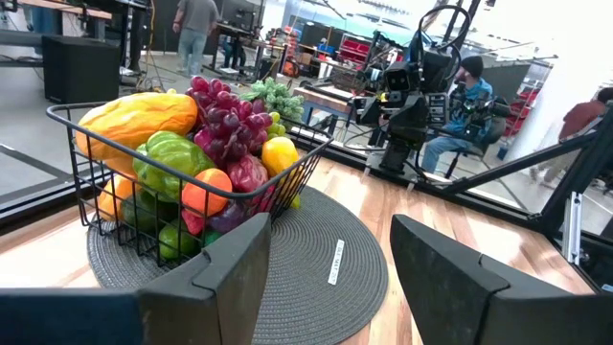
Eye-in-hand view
i need the depth for the point at (115, 94)
[centimeters] Digits only.
326

What's the range from the camera to the point at (226, 163)? [centimeters] Digits only.
34

The point at (98, 23) nearer to the lens than the point at (457, 285)? Write 1 for yes and 0 for no.
0

Find the depth of the point at (113, 218). [centimeters] Digits only.
33

What is the distance between the camera and the point at (407, 208)? [centimeters] Digits only.
62

Along the viewing direction, how far away is the point at (70, 234)? [centimeters] Digits only.
32

